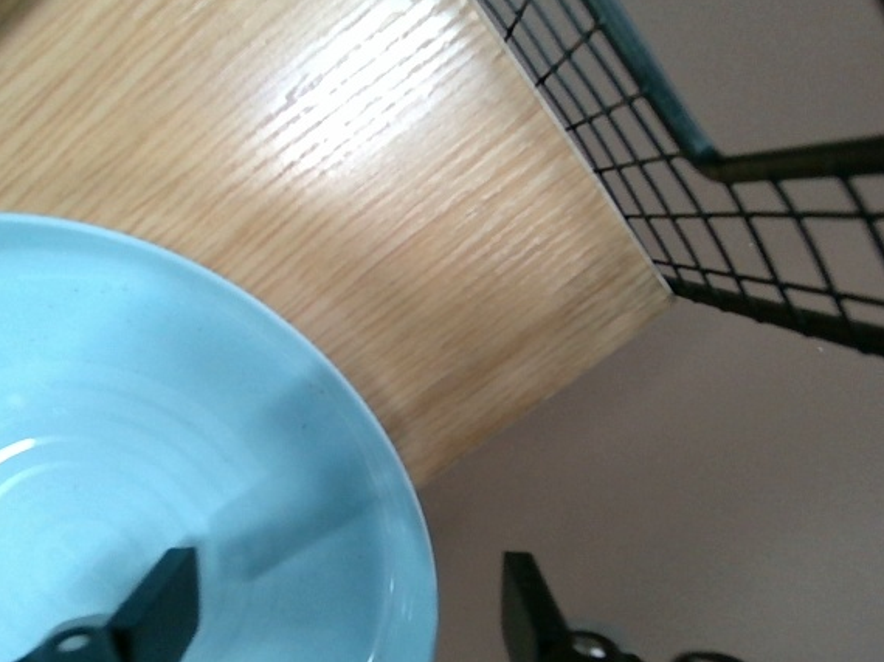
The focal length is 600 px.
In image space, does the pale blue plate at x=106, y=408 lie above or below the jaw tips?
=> above
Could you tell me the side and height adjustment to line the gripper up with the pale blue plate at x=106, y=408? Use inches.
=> left 2.4, then up 1.9
